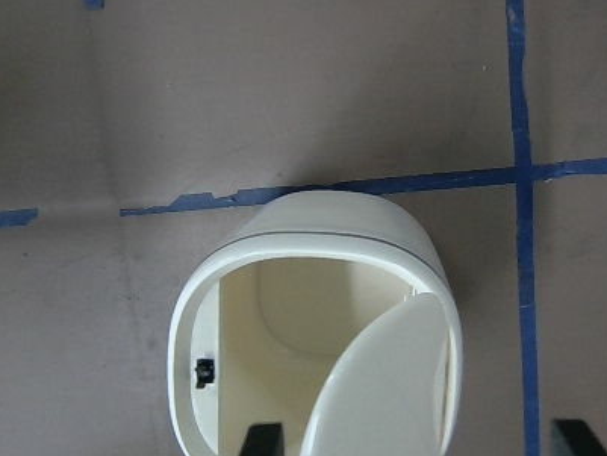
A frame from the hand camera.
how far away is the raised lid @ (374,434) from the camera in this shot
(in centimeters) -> 25.8 centimeters
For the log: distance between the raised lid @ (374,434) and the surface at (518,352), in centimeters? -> 21.4 centimeters
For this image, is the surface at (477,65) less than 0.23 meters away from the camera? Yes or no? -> no
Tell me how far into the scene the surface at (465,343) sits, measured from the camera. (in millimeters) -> 444 millimeters
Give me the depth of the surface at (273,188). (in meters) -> 0.434 meters
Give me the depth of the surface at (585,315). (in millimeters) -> 430 millimeters
